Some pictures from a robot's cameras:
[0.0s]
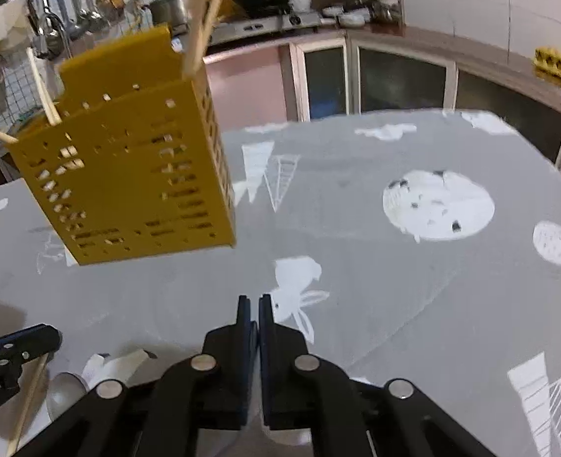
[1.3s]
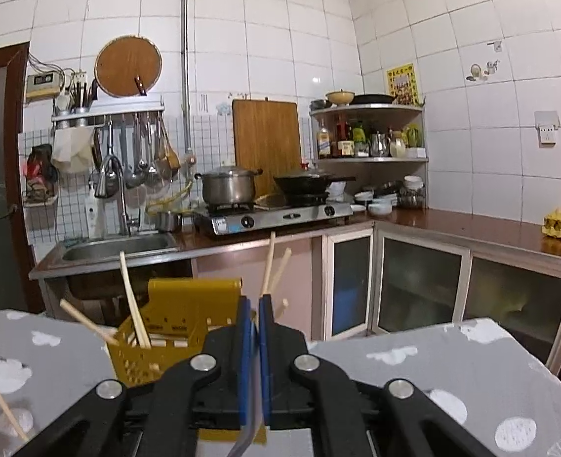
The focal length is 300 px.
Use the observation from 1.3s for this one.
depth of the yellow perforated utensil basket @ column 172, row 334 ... 13 inches
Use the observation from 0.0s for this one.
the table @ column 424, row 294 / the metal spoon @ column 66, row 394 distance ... 9 inches
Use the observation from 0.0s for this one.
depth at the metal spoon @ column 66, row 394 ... 5 inches
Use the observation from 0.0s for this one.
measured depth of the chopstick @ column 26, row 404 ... 5 inches
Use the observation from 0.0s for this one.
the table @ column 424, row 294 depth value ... 7 inches
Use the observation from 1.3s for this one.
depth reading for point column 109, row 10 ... 47 inches
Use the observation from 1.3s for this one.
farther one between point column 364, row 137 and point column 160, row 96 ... point column 364, row 137
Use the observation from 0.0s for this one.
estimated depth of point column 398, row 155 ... 12 inches
